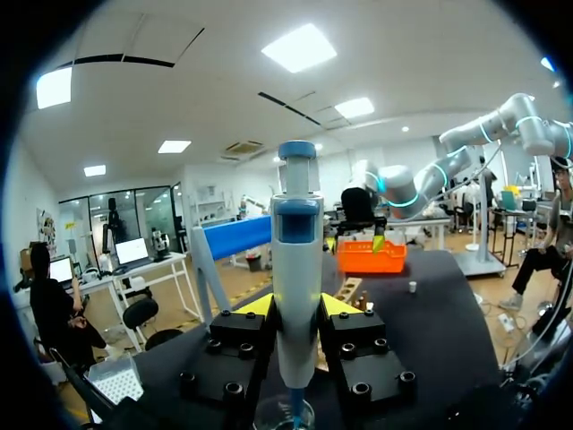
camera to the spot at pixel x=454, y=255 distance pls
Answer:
202.2 centimetres
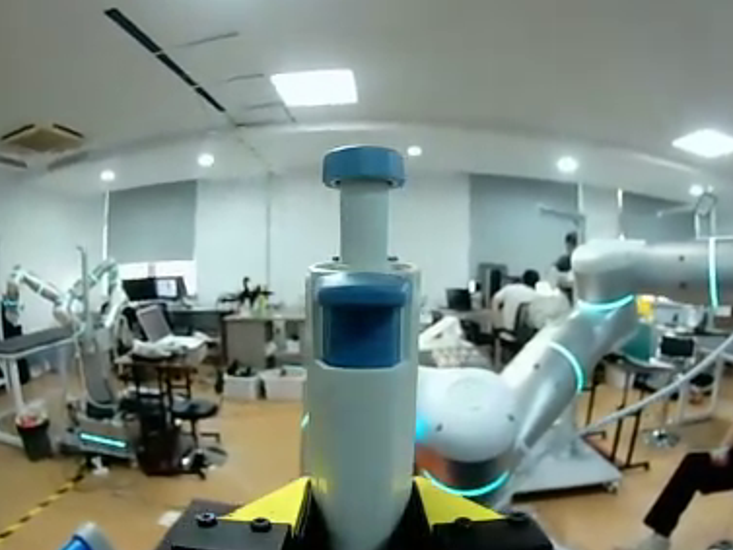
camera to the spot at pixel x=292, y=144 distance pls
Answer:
411.8 centimetres
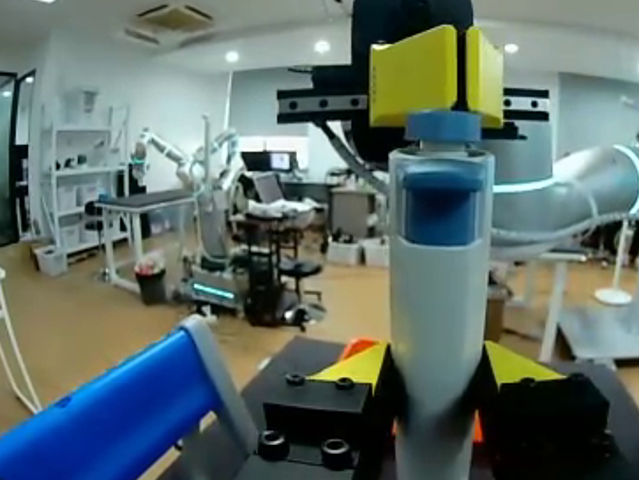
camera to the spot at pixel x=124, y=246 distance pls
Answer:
435.1 centimetres
